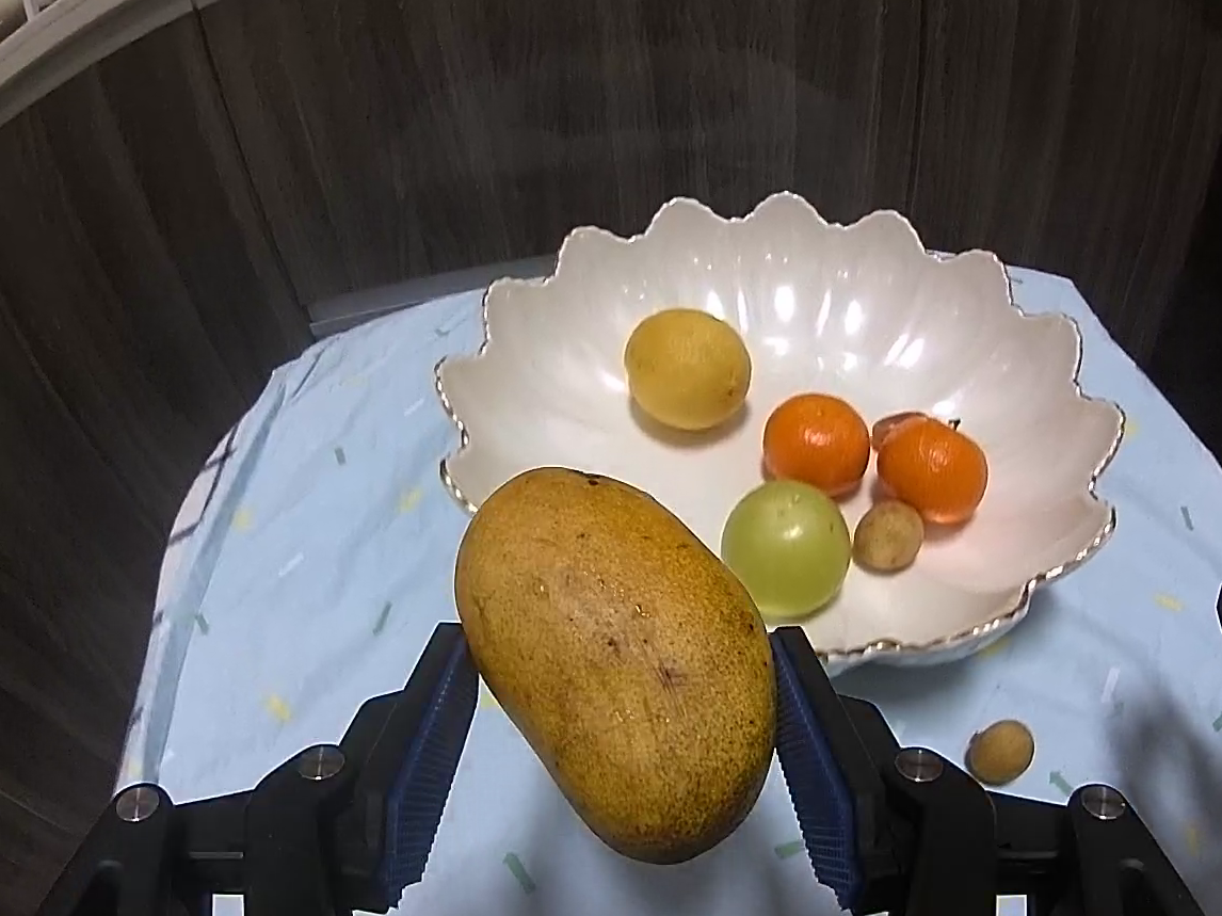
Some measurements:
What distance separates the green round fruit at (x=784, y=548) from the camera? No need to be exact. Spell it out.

twenty-one centimetres

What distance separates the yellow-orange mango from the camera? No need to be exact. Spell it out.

ten centimetres

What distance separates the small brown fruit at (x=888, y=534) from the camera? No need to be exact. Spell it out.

twenty-three centimetres

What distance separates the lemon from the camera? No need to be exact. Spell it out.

twenty-seven centimetres

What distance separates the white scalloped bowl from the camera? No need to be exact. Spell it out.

twenty-six centimetres

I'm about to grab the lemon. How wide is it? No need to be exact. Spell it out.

six centimetres

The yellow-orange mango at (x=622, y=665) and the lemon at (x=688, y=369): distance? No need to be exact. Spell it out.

nineteen centimetres

